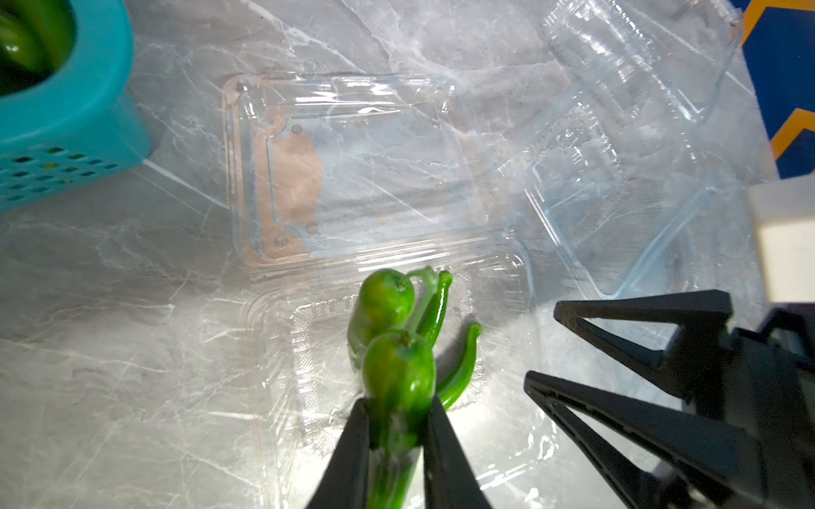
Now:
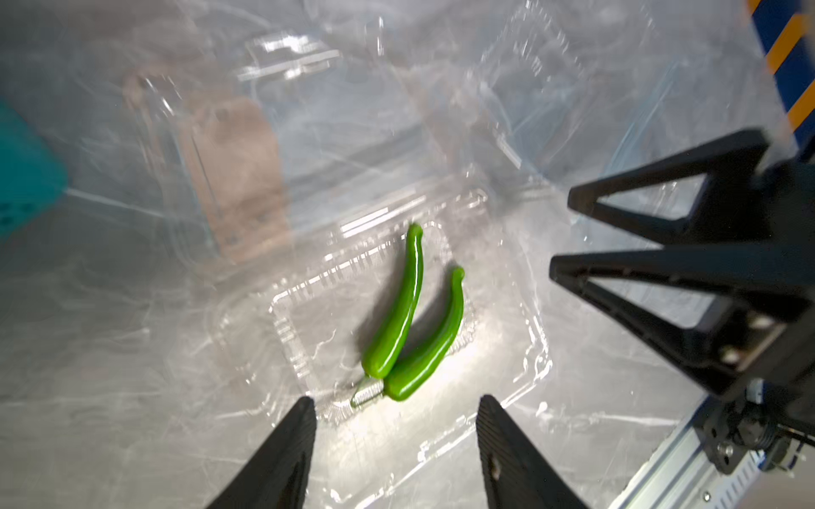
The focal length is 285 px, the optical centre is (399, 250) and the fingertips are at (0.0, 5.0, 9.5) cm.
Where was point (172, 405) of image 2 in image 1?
[172, 388]
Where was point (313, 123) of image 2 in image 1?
[372, 157]
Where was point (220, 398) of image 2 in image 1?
[220, 394]
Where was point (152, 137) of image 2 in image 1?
[236, 134]
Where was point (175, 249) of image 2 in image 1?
[224, 237]
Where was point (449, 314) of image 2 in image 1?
[459, 367]
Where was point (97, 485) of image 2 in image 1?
[73, 452]
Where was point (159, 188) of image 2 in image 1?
[224, 179]
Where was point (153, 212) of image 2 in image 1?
[212, 199]
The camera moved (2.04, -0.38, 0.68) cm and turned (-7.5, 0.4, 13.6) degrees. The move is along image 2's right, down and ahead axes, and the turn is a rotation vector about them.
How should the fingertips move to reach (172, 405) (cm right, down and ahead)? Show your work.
In image 1: (172, 388)
Lens distortion: small, but non-square pixels can throw off triangulation
Depth ≈ 17.4 cm
Right of the camera ≈ -13.8 cm
Down from the camera ≈ 8.9 cm
Offset = (right, down, depth) − fingertips = (-13.8, 8.9, 17.4) − (0.0, 5.0, 9.5) = (-13.8, 3.9, 7.9) cm
Would closing now pinch that exact spot? no
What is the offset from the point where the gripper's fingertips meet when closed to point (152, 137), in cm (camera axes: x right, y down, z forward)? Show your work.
In image 1: (236, 134)
Lens distortion: small, but non-square pixels can throw off triangulation
Depth ≈ 17.4 cm
Right of the camera ≈ -15.1 cm
Down from the camera ≈ -6.5 cm
Offset = (right, down, depth) − fingertips = (-15.1, -6.5, 17.4) − (0.0, 5.0, 9.5) = (-15.1, -11.5, 7.9) cm
Would closing now pinch that exact spot? no
